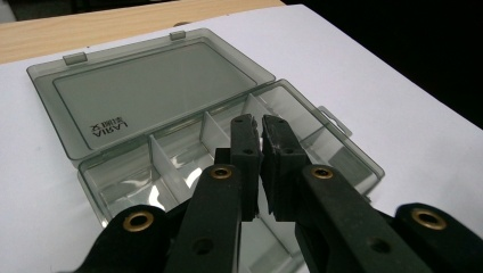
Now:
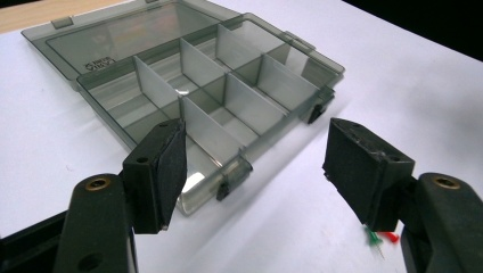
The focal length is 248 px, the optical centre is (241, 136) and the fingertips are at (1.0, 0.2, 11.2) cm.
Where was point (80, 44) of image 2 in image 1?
[91, 92]
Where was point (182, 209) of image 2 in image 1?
out of view
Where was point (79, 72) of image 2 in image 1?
[84, 138]
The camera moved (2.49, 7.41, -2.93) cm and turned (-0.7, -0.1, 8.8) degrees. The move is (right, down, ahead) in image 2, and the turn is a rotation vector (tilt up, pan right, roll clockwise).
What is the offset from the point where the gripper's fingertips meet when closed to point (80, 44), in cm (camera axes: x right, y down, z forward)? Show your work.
Match in image 1: (91, 92)
Lens distortion: small
Without the rotation = (91, 92) rotated by (0.7, 0.1, -8.8) degrees = (86, 112)
Shift in y = 112 - 44 = 68 px
Pixels from centre = 112 - 136 = -24 px
Depth = (focal length · move down - pixels from centre · move ahead) / shift = (248 · 7.41 - (-24) · (-2.93)) / 68 = (1837.68 - 70.32) / 68 = 1767.36 / 68 = 26.0 cm
Right of the camera ≈ -17.1 cm
Down from the camera ≈ -9.7 cm
Offset = (right, down, depth) - fingertips = (-17.1, -9.7, 26.0) - (1.0, 0.2, 11.2) = (-18.1, -9.9, 14.8) cm
Between the fingers? no
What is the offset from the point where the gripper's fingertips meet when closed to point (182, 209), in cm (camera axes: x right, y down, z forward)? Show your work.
Match in image 1: out of view, so can't triangulate
Depth by eye ≈ 16.3 cm
Right of the camera = (x - centre x) · depth / focal length = (182 - 241) · 16.3 / 248 = -3.9 cm
Down from the camera = (y - centre y) · depth / focal length = (209 - 136) · 16.3 / 248 = 4.8 cm
Offset = (right, down, depth) - fingertips = (-3.9, 4.8, 16.3) - (1.0, 0.2, 11.2) = (-4.9, 4.6, 5.1) cm
Between the fingers? no
